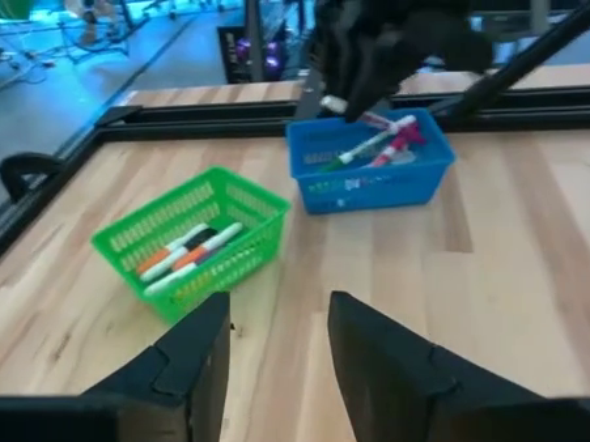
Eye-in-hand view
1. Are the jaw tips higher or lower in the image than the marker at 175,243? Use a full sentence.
The jaw tips are lower in the image.
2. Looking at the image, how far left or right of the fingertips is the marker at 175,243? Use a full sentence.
To line the gripper up with the marker at 175,243, it needs to move 7.8 centimetres left.
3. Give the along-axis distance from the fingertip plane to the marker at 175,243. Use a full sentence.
The approach depth from the fingertips to the marker at 175,243 is about 29.9 centimetres.
